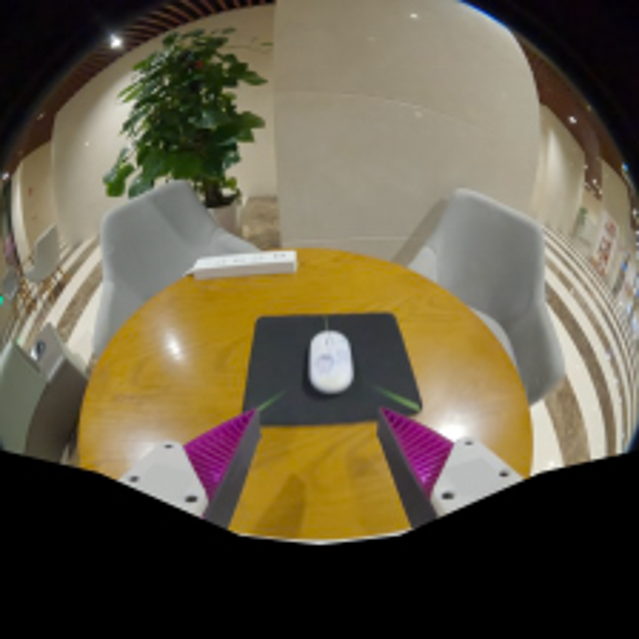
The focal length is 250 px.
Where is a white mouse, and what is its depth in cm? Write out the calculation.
Position in the image: (329, 358)
Opposite edges: (309, 362), (349, 362)
Span in pixels = 349 - 309 = 40 px
True span ≈ 5.5 cm
Distance = focal length * true span / span in pixels = 250 * 5.5 / 40 = 34.4 cm
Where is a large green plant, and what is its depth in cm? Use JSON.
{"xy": [178, 129], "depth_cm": 92.0}
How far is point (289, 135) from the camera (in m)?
0.679
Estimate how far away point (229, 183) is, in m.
1.463
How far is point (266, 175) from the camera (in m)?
2.970
